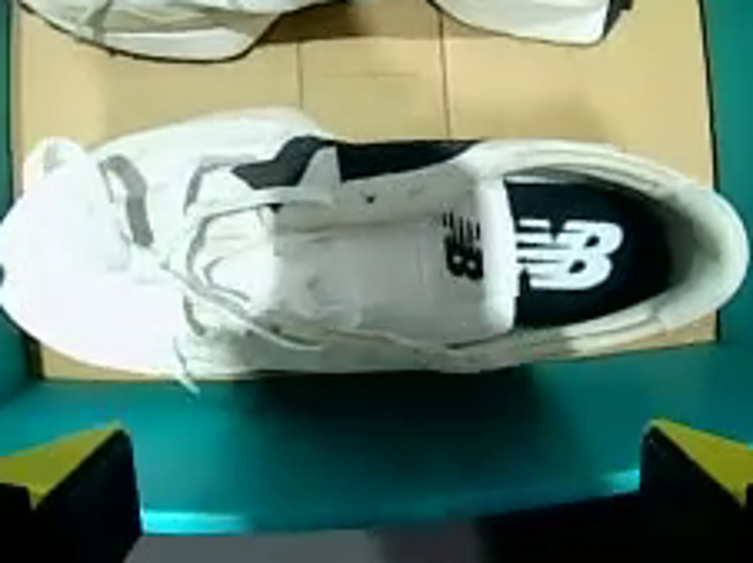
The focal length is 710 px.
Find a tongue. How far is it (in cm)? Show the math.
Position in the image: (428, 274)
Edge pixels: (233, 293), (511, 260)
Span in the image = sqrt((511 - 233)^2 + (293 - 260)^2) = 280 px
True span: about 9.3 cm
Depth = focal length * true span / span in the image = 710 * 9.3 / 280 = 23.6 cm
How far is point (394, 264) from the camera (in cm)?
22.7
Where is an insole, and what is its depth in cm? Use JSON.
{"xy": [591, 248], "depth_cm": 28.4}
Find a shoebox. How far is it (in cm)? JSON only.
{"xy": [384, 68], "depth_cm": 32.6}
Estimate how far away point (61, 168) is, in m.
0.246
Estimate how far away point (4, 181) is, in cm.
29.8
